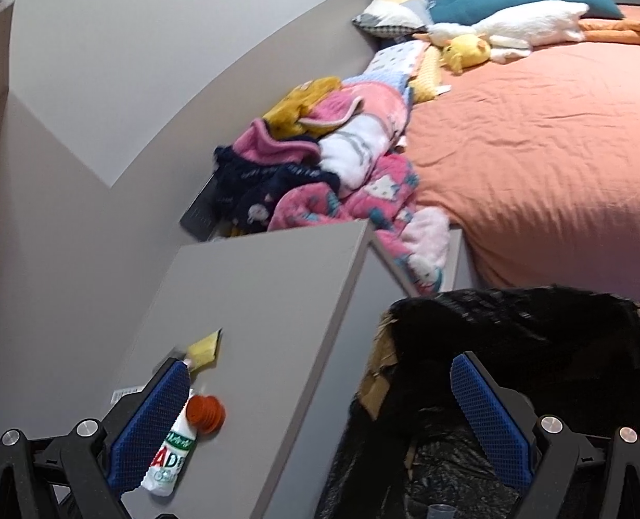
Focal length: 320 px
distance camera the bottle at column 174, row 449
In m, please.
0.28 m.
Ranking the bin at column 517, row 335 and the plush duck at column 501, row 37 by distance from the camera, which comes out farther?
The plush duck.
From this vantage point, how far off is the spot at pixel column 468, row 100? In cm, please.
88 cm.
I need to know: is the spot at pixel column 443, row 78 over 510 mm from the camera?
Yes.
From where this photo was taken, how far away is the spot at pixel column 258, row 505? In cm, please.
22 cm.
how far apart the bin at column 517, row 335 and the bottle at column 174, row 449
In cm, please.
41 cm.
